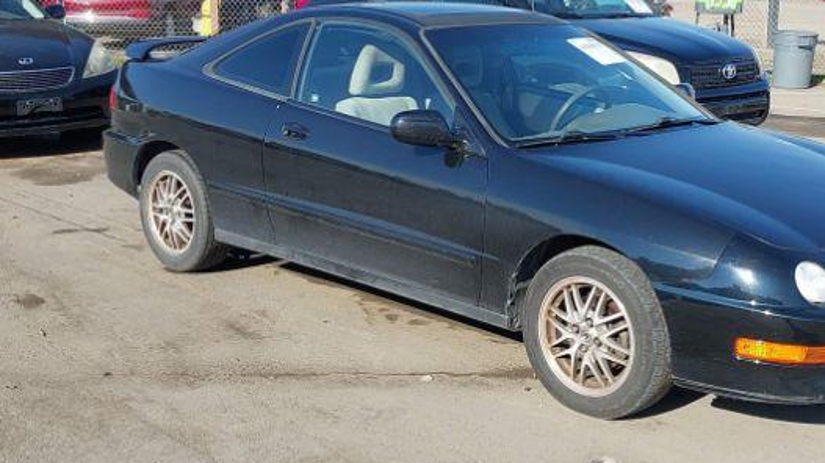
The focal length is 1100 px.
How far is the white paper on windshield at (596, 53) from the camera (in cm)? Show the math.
Edges: (567, 40), (626, 60)
True span: about 31.4 cm
Apparent span = sqrt((626 - 567)^2 + (60 - 40)^2) = 62 px
Distance = focal length * true span / apparent span = 1100 * 31.4 / 62 = 557.1 cm
